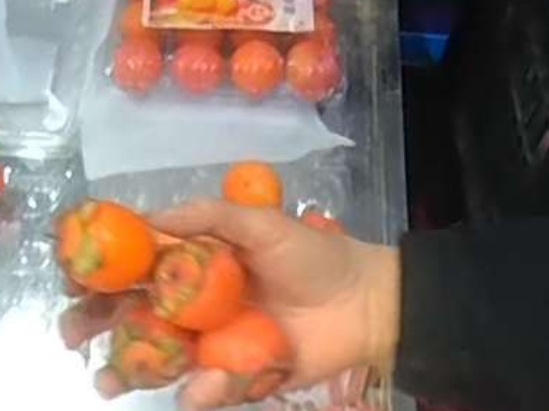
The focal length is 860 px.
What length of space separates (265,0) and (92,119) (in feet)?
0.560

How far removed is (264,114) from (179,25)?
96 millimetres

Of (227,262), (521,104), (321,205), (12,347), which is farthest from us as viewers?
(521,104)

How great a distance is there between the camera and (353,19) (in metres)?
0.771

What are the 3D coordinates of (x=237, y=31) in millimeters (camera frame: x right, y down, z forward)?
(-30, -141, 690)

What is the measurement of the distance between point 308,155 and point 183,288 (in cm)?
28.7

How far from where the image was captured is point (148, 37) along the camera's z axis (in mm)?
670

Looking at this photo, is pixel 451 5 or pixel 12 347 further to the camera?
pixel 451 5

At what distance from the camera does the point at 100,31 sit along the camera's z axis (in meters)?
0.684

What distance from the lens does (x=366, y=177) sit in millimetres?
688

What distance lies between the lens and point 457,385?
1.355 feet

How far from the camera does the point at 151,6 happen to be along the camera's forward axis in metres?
0.675

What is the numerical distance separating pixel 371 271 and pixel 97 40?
0.351 meters

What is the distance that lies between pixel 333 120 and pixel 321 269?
293 millimetres

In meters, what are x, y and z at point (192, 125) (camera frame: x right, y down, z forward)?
(-0.063, -0.062, 0.655)

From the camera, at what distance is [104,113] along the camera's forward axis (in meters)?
0.654

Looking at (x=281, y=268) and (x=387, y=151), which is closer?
(x=281, y=268)

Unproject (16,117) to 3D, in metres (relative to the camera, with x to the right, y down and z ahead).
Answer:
(-0.204, -0.070, 0.674)

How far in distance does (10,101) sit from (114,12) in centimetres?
11.1

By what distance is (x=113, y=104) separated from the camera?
26.03 inches

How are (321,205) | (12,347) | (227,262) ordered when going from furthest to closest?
(321,205)
(12,347)
(227,262)

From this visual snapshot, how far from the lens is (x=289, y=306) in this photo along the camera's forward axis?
0.424 meters

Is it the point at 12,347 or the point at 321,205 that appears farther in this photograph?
the point at 321,205
